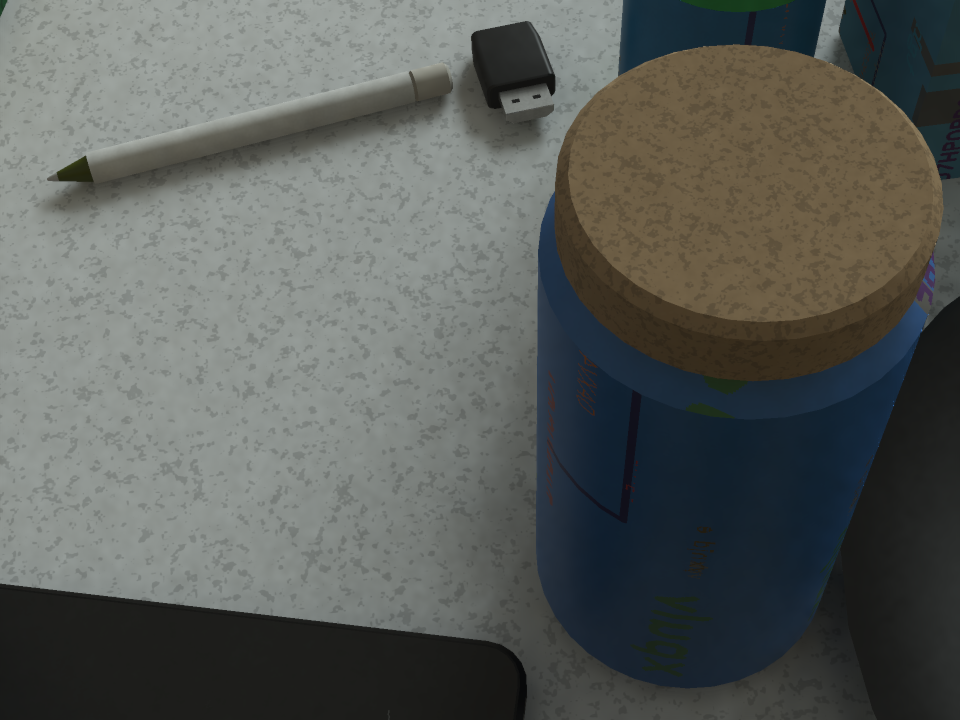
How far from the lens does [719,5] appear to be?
36.4cm

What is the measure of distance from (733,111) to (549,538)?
4.28 inches

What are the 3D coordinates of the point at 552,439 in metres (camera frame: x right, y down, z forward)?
(0.014, 0.015, 0.284)

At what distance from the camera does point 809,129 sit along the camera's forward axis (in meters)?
0.245

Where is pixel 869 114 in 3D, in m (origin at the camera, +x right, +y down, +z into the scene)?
(0.063, -0.040, 0.247)

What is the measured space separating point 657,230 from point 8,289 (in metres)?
0.230

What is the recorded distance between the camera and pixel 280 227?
0.415 m

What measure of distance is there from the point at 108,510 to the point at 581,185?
7.01 inches

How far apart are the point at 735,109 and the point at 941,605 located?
142 millimetres

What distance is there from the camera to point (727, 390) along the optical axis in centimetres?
23.8

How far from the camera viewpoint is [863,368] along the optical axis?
0.241m

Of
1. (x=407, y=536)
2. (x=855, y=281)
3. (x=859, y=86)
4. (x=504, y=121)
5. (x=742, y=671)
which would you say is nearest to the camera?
(x=855, y=281)

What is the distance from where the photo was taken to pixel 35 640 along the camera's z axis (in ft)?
1.118

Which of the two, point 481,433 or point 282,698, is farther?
point 481,433

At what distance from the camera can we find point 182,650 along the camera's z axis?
1.110 ft

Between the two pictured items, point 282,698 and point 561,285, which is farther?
point 282,698

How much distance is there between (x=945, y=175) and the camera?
416 mm
